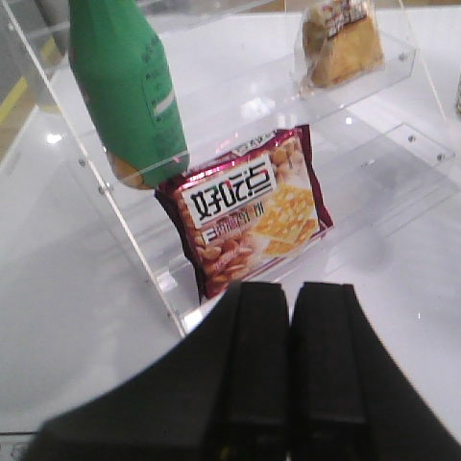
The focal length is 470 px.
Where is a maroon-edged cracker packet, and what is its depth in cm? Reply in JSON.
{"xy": [246, 208], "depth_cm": 39.6}
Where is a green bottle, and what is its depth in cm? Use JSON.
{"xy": [117, 58], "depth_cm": 31.3}
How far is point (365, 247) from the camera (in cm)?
48.0
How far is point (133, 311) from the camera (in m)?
0.435
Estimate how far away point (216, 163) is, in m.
0.383
